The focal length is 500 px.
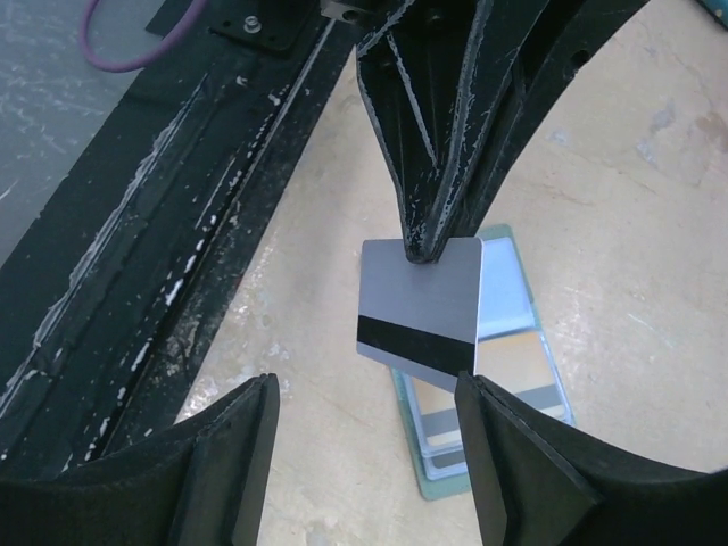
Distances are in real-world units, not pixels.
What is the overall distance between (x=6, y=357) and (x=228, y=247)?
0.15 m

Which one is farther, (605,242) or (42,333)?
(605,242)

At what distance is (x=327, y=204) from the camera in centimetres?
35.8

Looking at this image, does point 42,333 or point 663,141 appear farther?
point 663,141

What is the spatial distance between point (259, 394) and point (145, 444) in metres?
0.04

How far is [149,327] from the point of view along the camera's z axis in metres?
0.32

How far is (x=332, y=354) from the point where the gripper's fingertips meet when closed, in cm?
17.4

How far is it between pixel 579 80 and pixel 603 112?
35mm

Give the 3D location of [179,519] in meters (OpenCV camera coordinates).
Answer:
(-0.027, 0.036, 0.071)

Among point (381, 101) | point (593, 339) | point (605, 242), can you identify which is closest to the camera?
point (381, 101)

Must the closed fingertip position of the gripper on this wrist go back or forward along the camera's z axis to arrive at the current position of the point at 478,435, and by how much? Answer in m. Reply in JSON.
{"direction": "back", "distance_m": 0.028}

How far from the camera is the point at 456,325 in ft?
0.56

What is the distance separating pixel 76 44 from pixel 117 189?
14.3 centimetres

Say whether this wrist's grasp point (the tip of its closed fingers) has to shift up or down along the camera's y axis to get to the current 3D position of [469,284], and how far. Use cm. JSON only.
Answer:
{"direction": "up", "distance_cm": 3.4}

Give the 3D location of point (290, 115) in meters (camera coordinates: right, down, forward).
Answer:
(-0.057, -0.123, 0.387)

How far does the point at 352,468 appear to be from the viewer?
0.958 feet

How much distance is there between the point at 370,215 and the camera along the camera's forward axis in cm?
35.5

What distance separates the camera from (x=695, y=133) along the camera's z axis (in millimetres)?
390

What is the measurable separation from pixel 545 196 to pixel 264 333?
0.741ft

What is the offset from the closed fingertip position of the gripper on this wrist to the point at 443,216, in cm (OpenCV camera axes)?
(2.6, -5.7, 2.2)

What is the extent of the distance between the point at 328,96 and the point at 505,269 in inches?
7.75

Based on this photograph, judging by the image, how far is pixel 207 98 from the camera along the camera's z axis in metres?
0.38

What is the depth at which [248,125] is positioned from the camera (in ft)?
1.24

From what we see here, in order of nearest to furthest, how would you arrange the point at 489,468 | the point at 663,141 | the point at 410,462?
the point at 489,468 → the point at 410,462 → the point at 663,141

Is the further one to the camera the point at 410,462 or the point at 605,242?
the point at 605,242

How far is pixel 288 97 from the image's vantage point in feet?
1.29

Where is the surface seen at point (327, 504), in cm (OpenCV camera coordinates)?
(-2.1, 13.4, 28.4)
